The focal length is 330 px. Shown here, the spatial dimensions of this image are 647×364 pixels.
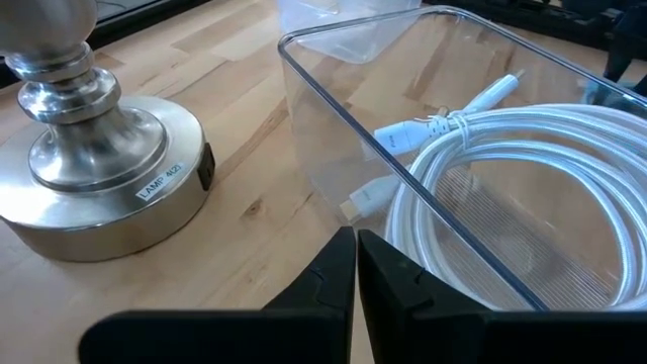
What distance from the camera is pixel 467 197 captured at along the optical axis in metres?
0.265

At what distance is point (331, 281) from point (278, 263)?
0.147m

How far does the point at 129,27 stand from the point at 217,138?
0.718ft

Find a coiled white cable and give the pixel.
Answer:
(526, 173)

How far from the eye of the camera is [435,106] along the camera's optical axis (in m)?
0.333

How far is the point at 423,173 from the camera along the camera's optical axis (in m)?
0.190

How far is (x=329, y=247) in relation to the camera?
89 millimetres

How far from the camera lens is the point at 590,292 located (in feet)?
0.710

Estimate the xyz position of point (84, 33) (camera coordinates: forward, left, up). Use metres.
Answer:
(0.157, 0.118, 0.074)

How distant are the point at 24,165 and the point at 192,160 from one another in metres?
0.099

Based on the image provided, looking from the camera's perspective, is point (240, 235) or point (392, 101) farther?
point (392, 101)

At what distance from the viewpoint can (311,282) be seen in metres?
0.069

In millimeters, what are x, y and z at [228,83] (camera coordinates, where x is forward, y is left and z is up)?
(339, 101, 106)

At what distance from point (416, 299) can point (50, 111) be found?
0.663 ft

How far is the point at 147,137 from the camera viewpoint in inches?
8.28

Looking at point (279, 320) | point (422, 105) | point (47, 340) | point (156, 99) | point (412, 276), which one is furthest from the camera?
point (422, 105)

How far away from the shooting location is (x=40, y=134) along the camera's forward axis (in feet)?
0.707

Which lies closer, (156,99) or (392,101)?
(156,99)
